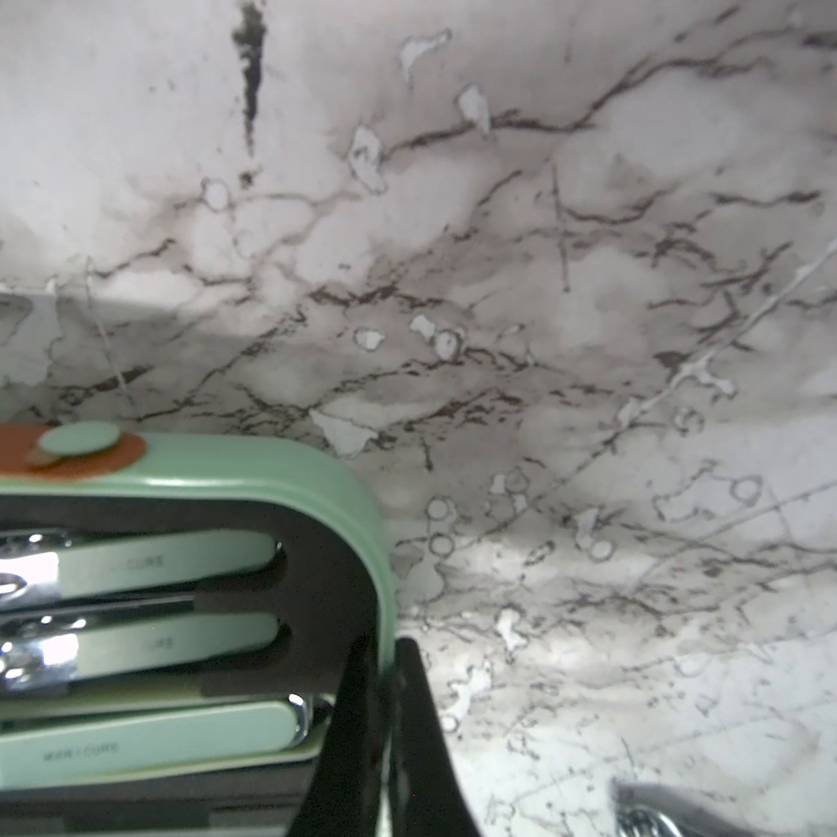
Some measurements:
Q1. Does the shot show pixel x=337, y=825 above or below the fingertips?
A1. Below.

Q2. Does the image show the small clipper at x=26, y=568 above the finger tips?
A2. Yes.

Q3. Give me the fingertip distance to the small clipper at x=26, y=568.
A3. Roughly 6.8 cm.

